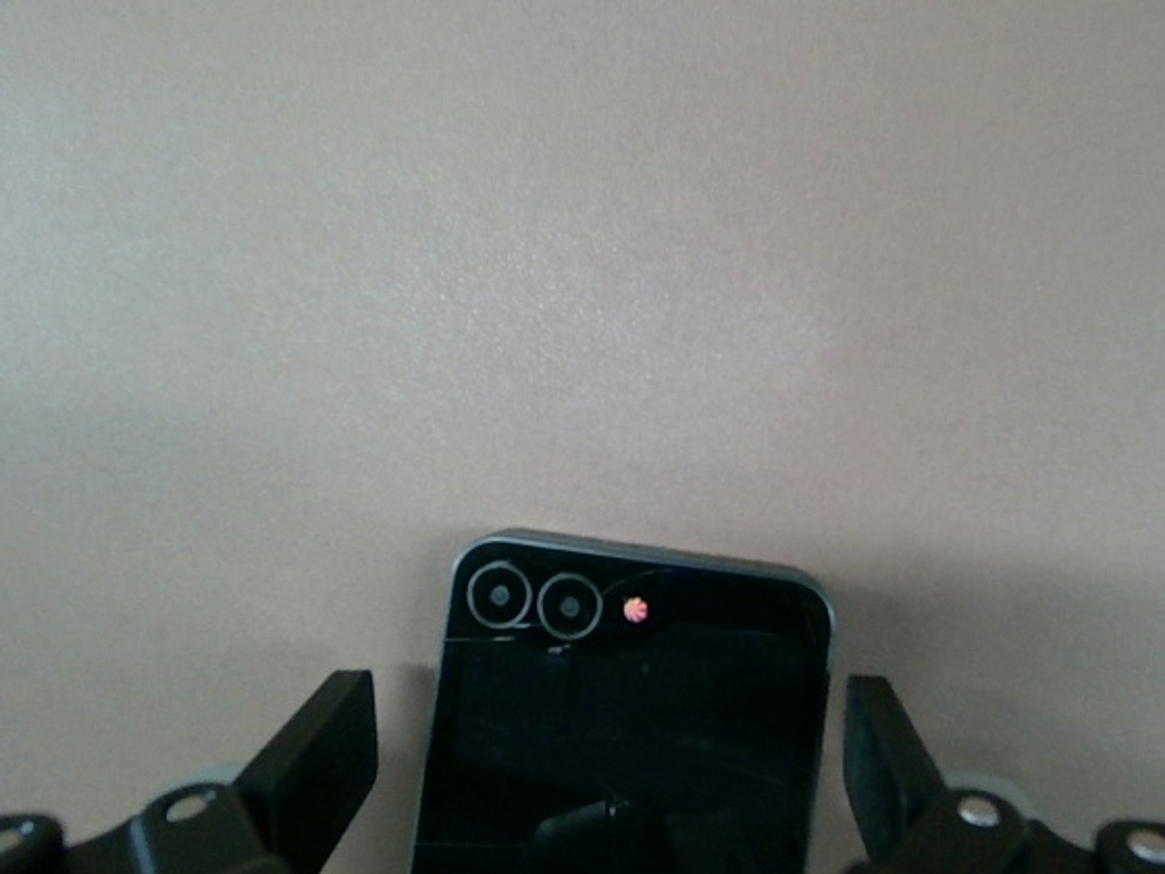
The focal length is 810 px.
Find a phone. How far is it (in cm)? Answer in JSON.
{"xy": [627, 733], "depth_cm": 15.1}
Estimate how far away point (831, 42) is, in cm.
16.9
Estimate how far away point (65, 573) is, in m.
0.17
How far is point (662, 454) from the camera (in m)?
0.17
